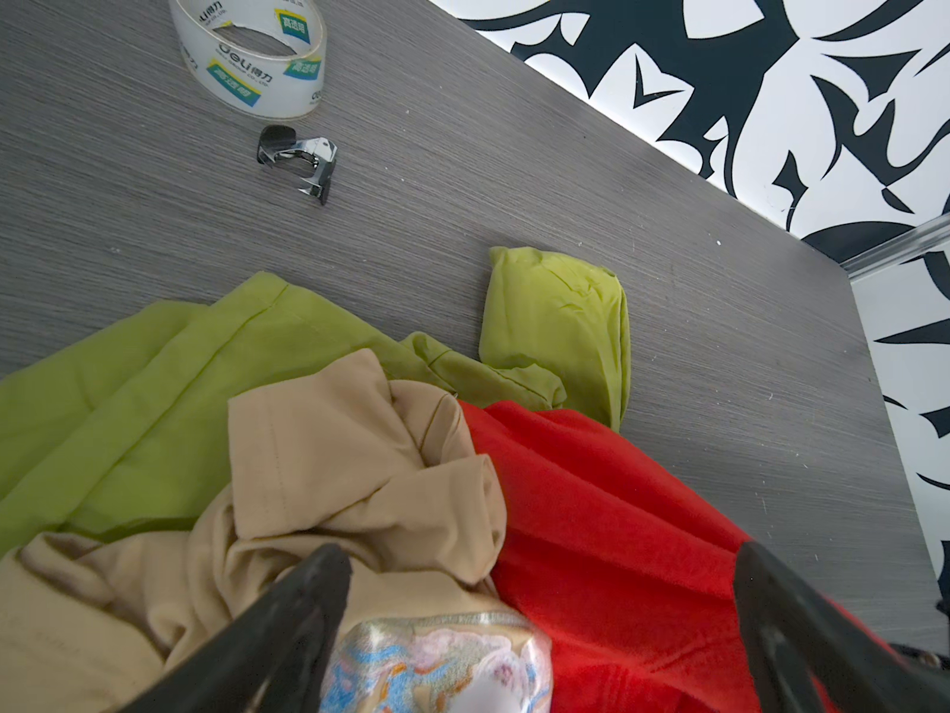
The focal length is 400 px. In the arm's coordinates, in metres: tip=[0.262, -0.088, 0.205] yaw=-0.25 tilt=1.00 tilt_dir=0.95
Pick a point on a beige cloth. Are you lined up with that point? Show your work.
Beige cloth: pixel (368, 496)
Going straight down, the gripper lands at: (432, 559)
Error right in the image: about -0.024 m
Error up in the image: about 0.024 m
Image right, in the arm's axes = (cos(yaw), sin(yaw)) = (cos(-0.25), sin(-0.25)) = (0.969, -0.247)
Image up, in the arm's axes = (-sin(yaw), cos(yaw)) = (0.247, 0.969)
Move = error right * image right + error up * image up = -0.024 * (0.969, -0.247) + 0.024 * (0.247, 0.969) = (-0.017, 0.029) m
New position = tip + move = (0.262, -0.088) + (-0.017, 0.029) = (0.245, -0.059) m
Distance to move = sqrt((-0.017)^2 + 0.029^2) = 0.034 m
Lined up (within 0.02 m)? 0.034 >= 0.02, so no
